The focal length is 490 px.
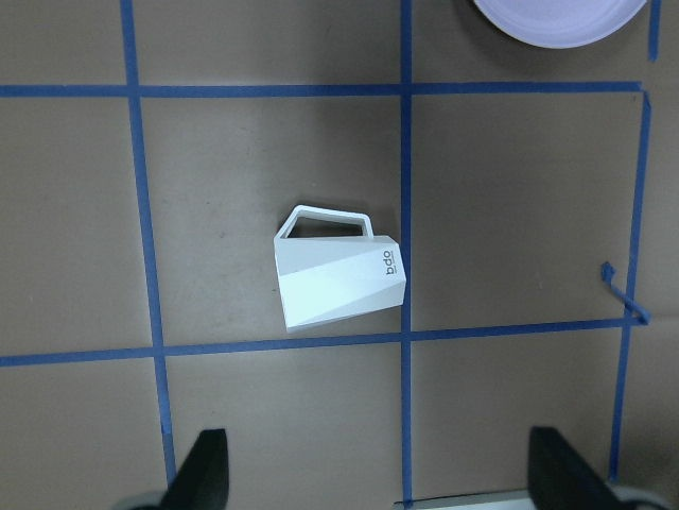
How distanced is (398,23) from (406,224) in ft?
0.591

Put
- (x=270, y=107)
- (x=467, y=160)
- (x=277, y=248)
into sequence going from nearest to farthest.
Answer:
1. (x=277, y=248)
2. (x=270, y=107)
3. (x=467, y=160)

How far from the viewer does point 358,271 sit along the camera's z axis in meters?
0.409

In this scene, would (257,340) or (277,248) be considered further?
(257,340)

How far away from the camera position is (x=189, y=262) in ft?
1.496

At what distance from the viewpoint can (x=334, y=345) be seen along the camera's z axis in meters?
0.488

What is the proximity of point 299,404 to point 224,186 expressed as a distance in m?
0.228

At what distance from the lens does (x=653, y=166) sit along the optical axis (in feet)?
1.606

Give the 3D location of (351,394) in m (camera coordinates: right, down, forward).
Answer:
(0.008, 0.143, 0.501)

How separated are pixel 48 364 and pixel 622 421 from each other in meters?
0.600

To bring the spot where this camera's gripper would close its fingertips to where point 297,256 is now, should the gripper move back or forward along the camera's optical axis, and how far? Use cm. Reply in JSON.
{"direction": "forward", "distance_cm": 24.6}

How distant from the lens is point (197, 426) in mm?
490

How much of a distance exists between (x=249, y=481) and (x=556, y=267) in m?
0.385

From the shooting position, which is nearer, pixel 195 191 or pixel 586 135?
pixel 195 191

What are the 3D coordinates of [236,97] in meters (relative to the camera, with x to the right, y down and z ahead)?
(-0.095, -0.138, 0.432)

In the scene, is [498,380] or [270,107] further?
[498,380]

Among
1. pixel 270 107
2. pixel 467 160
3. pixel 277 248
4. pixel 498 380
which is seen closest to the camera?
pixel 277 248

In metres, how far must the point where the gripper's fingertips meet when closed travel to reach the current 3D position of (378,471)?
0.401

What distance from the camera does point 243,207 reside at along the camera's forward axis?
452 millimetres

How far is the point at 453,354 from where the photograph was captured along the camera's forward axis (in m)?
0.505

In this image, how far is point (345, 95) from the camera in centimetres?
44.3

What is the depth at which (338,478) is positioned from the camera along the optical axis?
0.519 m

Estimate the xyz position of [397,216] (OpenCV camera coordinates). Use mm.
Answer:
(51, -36, 470)

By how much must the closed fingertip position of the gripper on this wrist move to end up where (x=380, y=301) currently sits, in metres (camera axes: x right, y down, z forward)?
(0.019, -0.018, 0.261)

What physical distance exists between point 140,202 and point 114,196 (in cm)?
2.3

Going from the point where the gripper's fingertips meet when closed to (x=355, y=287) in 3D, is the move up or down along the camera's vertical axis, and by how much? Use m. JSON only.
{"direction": "up", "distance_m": 0.031}

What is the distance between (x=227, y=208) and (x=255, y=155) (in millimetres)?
55
